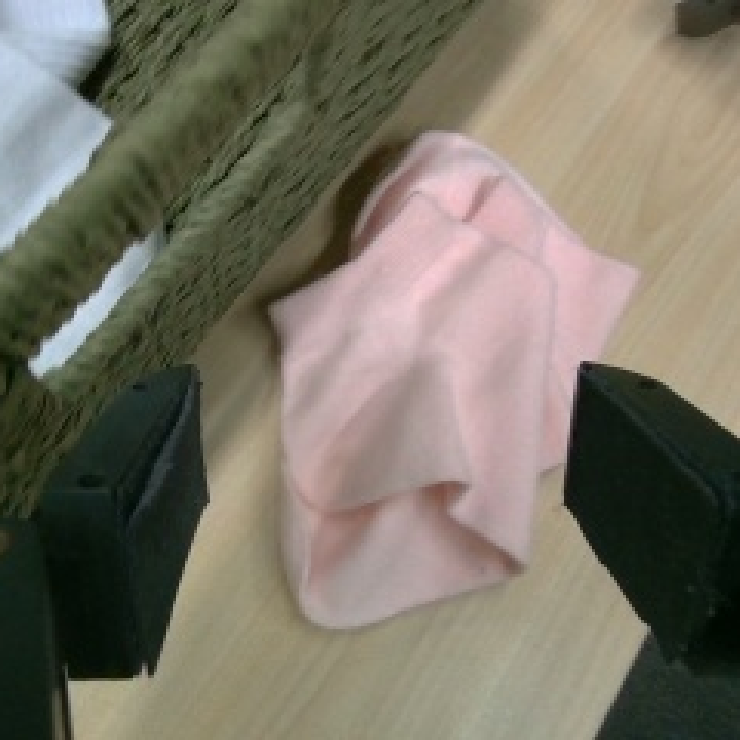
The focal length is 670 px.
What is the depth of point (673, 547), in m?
0.076
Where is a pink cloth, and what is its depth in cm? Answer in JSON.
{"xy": [439, 337], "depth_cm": 20.9}
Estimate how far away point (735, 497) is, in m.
0.067
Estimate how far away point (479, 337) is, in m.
0.208
